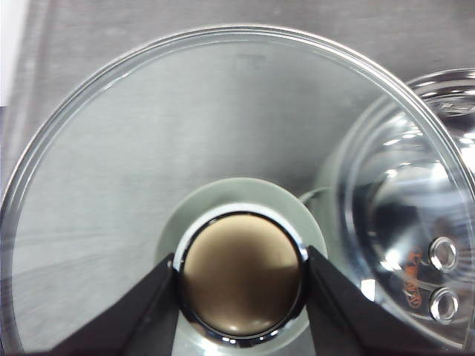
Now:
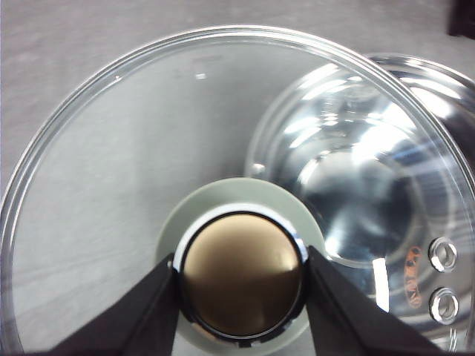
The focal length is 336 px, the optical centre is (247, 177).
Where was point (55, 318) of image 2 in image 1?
[114, 285]
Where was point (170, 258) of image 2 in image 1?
on the gripper
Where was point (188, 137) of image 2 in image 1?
[260, 129]
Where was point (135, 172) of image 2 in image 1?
[205, 157]
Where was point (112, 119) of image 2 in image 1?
[189, 103]
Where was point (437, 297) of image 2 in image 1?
moved
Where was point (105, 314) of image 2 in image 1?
on the gripper
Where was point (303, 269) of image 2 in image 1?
on the gripper
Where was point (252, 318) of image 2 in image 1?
moved
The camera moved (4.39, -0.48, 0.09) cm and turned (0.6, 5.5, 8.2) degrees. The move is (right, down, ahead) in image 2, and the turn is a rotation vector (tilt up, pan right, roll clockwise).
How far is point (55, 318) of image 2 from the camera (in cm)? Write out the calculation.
Match in image 1: (114, 285)
Lens distortion: small
With the camera's turn undone = (114, 285) rotated by (-0.6, -5.5, -8.2) degrees = (93, 315)
Shift in x = 93 - 55 = 38 px
Pixels from centre = 93 - 247 = -154 px
Depth = (focal length · move right - pixels from centre · move ahead) / shift = (336 · 4.39 - (-154) · 0.09) / 38 = (1475.04 - (-13.86)) / 38 = 1488.9 / 38 = 39.2 cm
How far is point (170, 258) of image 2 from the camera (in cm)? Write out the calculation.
Match in image 1: it moves with the camera, so can't triangulate
Depth by eye ≈ 11.6 cm
